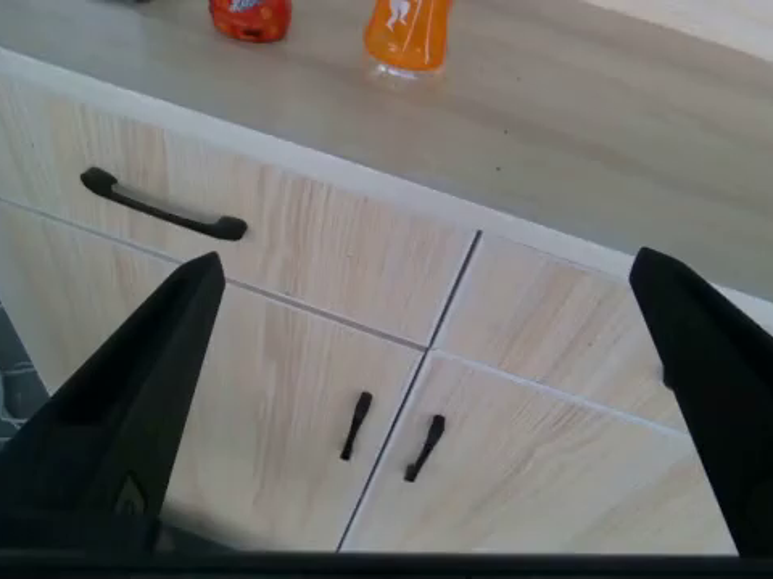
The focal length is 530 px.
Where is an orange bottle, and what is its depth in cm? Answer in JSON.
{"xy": [406, 29], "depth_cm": 37.8}
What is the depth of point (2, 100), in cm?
36.5
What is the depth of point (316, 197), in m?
0.354
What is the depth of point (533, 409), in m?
0.487
